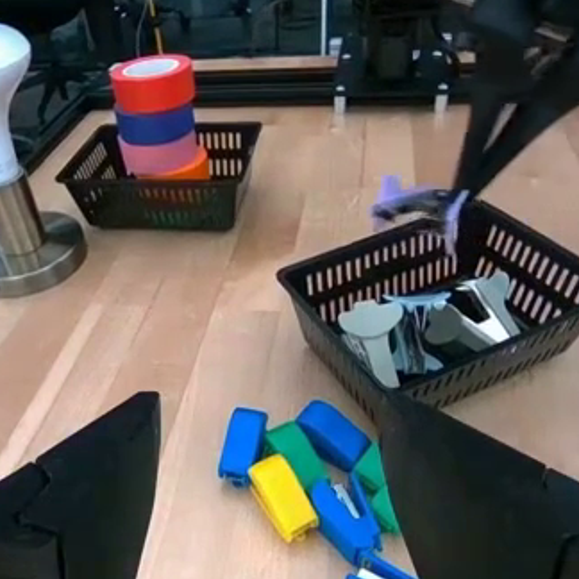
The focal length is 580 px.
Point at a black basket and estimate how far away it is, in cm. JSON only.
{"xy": [124, 202], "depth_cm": 48.4}
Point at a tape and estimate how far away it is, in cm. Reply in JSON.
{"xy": [151, 79], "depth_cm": 42.6}
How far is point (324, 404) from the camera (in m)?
0.32
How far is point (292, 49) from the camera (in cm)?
333.4
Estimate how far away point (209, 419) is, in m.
0.34
